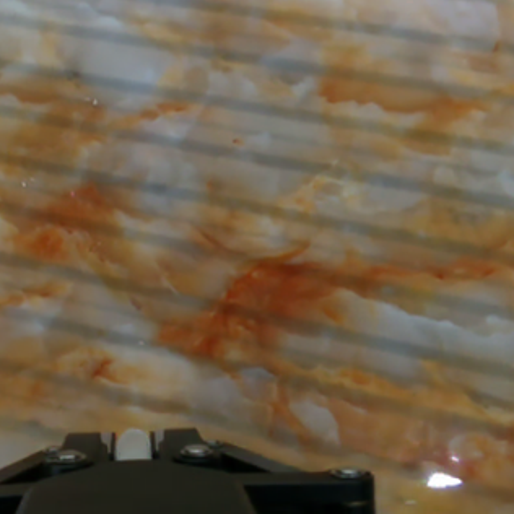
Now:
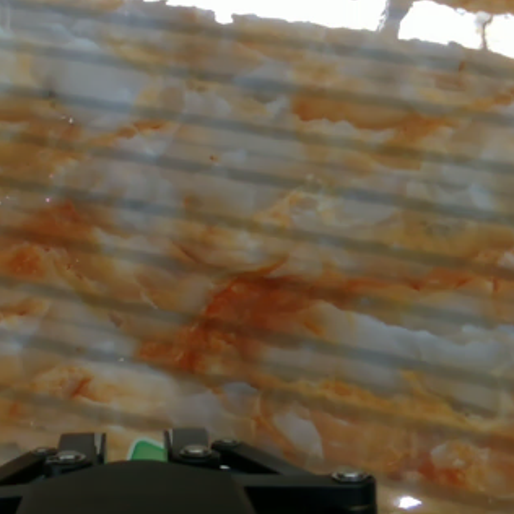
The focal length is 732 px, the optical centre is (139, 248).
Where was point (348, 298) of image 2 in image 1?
[370, 286]
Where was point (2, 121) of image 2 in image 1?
[27, 102]
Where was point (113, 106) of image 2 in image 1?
[137, 87]
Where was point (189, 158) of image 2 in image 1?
[213, 141]
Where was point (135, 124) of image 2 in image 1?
[159, 106]
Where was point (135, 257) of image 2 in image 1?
[157, 241]
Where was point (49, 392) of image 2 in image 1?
[70, 373]
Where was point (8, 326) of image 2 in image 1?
[32, 307]
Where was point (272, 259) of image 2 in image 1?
[294, 245]
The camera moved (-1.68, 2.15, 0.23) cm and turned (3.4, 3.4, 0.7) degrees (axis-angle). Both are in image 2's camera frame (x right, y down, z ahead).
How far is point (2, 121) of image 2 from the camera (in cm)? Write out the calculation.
In image 1: (27, 102)
Lens distortion: small
With the camera's turn undone = (27, 102) rotated by (-3.4, -3.4, -0.7) degrees = (-18, 147)
Disparity in y = 147 - 121 = 26 px
Pixels from centre = 147 - 248 = -101 px
Depth = (focal length * move down - pixels from centre * move ahead) / disparity = (732 * 2.15 - (-101) * 0.23) / 26 = (1573.8 - (-23.23)) / 26 = 1597.03 / 26 = 61.4 cm
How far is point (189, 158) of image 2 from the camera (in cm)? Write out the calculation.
In image 1: (213, 141)
Lens distortion: small
With the camera's turn undone = (213, 141) rotated by (-3.4, -3.4, -0.7) degrees = (168, 185)
Disparity in y = 185 - 158 = 27 px
Pixels from centre = 185 - 248 = -63 px
Depth = (focal length * move down - pixels from centre * move ahead) / disparity = (732 * 2.15 - (-63) * 0.23) / 27 = (1573.8 - (-14.49)) / 27 = 1588.29 / 27 = 58.8 cm
